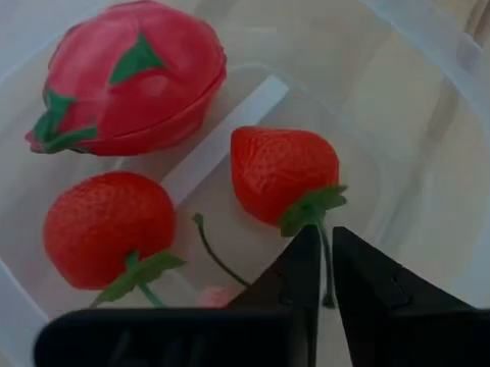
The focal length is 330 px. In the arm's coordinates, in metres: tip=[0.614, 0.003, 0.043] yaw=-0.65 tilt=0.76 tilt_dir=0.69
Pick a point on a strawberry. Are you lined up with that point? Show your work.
Strawberry: at (280, 174)
Spot straight below the gripper: (299, 262)
Error right in the image ≈ -0.017 m
Error up in the image ≈ 0.024 m
Image right, in the arm's axes = (cos(yaw), sin(yaw)) = (cos(-0.65), sin(-0.65)) = (0.796, -0.605)
Image up, in the arm's axes = (-sin(yaw), cos(yaw)) = (0.605, 0.796)
Move = error right × image right + error up × image up = -0.017 × (0.796, -0.605) + 0.024 × (0.605, 0.796) = (0.001, 0.029) m
Goal = tip + move = (0.614, 0.003) + (0.001, 0.029) = (0.615, 0.032) m
Length of the move = √(0.001² + 0.029²) = 0.029 m
Lined up (within 0.02 m)? 0.029 ≥ 0.02, so no
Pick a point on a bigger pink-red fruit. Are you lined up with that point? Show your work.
Bigger pink-red fruit: at (134, 75)
Spot straight below the gripper: (299, 262)
Error right in the image ≈ -0.066 m
Error up in the image ≈ 0.048 m
Image right, in the arm's axes = (cos(yaw), sin(yaw)) = (cos(-0.65), sin(-0.65)) = (0.796, -0.605)
Image up, in the arm's axes = (-sin(yaw), cos(yaw)) = (0.605, 0.796)
Move = error right × image right + error up × image up = -0.066 × (0.796, -0.605) + 0.048 × (0.605, 0.796) = (-0.023, 0.078) m
Goal = tip + move = (0.614, 0.003) + (-0.023, 0.078) = (0.591, 0.081) m
Length of the move = √((-0.023)² + 0.078²) = 0.081 m
Lined up (within 0.02 m)? 0.081 ≥ 0.02, so no
